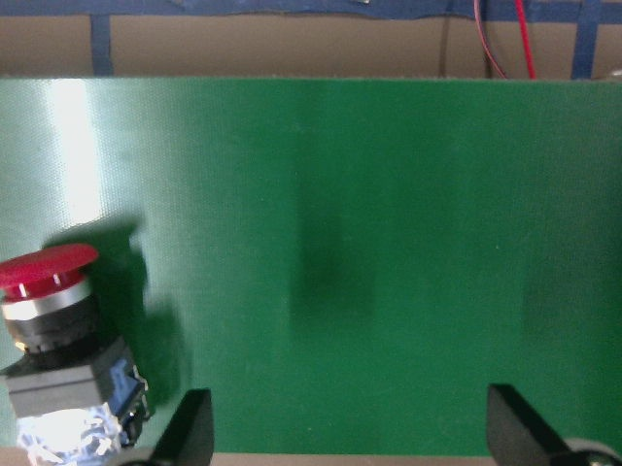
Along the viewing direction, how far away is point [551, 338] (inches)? 7.0 inches.
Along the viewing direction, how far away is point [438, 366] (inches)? 7.2 inches.
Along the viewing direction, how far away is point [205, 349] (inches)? 7.2 inches.
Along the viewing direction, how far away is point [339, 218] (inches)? 6.8 inches.
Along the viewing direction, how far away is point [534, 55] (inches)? 8.7 inches.
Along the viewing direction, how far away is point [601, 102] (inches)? 6.3 inches.
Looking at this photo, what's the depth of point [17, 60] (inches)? 8.9 inches.
